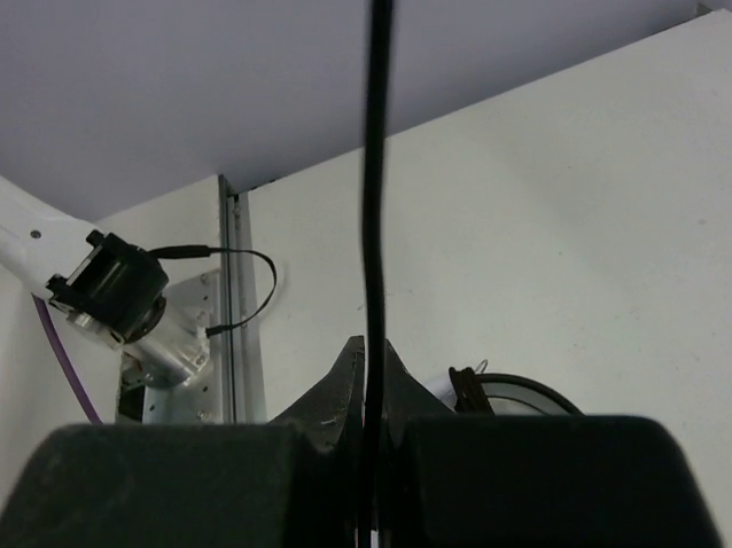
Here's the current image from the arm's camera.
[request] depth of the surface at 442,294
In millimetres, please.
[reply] It's roughly 454 mm from the lens.
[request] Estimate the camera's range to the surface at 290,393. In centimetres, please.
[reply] 43.5 cm, roughly.
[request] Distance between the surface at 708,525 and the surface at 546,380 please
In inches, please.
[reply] Close to 14.8 in.
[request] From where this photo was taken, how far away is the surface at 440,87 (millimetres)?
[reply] 640 mm, roughly.
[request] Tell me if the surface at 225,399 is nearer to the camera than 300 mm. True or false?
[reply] false
